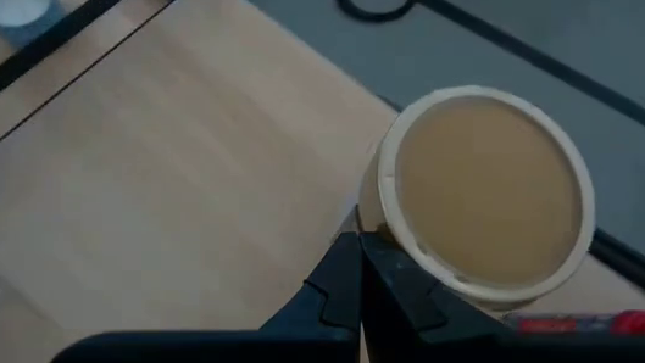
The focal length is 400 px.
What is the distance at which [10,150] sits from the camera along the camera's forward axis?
0.20m

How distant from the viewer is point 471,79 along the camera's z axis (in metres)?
1.33

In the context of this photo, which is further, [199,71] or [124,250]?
[199,71]

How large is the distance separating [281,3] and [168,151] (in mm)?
1292

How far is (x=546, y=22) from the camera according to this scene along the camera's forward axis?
1.46 metres

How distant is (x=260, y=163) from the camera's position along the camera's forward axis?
21.7cm

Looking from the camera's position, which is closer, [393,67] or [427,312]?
[427,312]

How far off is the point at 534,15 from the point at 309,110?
1582 millimetres

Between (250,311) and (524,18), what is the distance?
5.348ft

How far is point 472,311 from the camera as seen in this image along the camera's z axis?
6.4 centimetres

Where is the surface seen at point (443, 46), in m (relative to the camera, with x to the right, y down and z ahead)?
(0.415, -0.463, 1.360)

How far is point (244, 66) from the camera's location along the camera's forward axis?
23.5 cm

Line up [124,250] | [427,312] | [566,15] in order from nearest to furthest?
[427,312]
[124,250]
[566,15]

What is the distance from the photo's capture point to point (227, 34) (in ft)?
0.79

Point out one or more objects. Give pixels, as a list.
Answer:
- tan-lidded jar [482, 190]
- tan lid [396, 233]

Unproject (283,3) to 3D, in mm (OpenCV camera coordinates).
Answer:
(-135, -616, 1358)

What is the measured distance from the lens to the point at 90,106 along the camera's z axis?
0.22m

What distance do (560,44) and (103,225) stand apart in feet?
5.45
